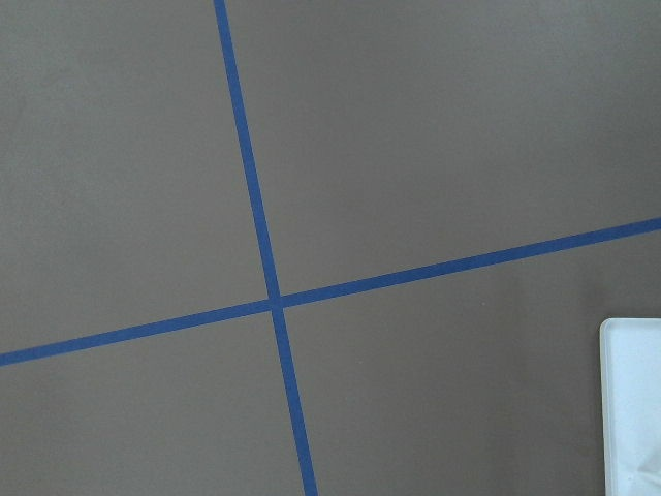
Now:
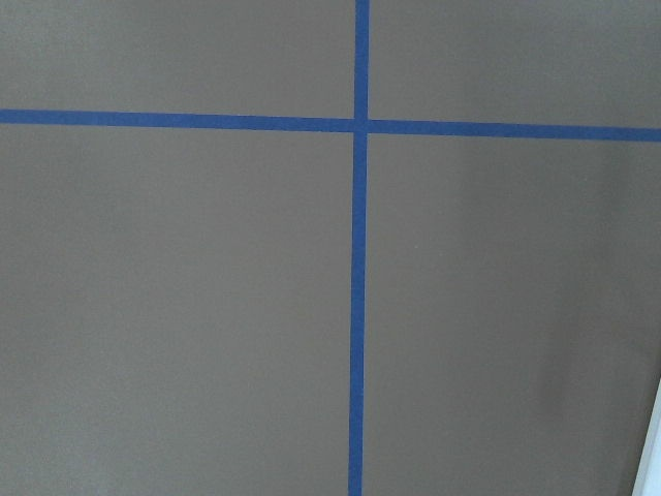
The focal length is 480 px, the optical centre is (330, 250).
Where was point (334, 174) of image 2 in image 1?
[261, 349]
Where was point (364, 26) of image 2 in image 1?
[261, 220]
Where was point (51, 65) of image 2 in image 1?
[17, 312]
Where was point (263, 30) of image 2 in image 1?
[181, 244]
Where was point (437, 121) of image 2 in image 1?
[340, 284]
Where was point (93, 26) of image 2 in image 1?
[46, 273]
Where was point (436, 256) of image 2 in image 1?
[366, 403]
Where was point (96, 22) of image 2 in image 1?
[48, 269]
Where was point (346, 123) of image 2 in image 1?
[263, 304]
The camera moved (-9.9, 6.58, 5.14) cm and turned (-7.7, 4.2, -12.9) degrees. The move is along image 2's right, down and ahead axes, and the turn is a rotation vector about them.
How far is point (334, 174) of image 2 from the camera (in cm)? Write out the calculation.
In image 1: (261, 349)
Lens distortion: small
Without the rotation = (261, 349) rotated by (7.7, -4.2, 12.9) degrees = (213, 263)
Disparity in x = 213 - 334 = -121 px
Pixels from centre = 213 - 330 = -117 px
Depth = (focal length * move right - pixels from centre * move ahead) / disparity = (480 * (-9.9) - (-117) * 5.14) / (-121) = (-4752 - (-601.38)) / (-121) = -4150.62 / (-121) = 34.3 cm
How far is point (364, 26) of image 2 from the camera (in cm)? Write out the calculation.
In image 1: (261, 220)
Lens distortion: small
Without the rotation = (261, 220) rotated by (7.7, -4.2, 12.9) degrees = (239, 135)
Disparity in x = 239 - 364 = -125 px
Pixels from centre = 239 - 330 = -91 px
Depth = (focal length * move right - pixels from centre * move ahead) / disparity = (480 * (-9.9) - (-91) * 5.14) / (-125) = (-4752 - (-467.74)) / (-125) = -4284.26 / (-125) = 34.3 cm
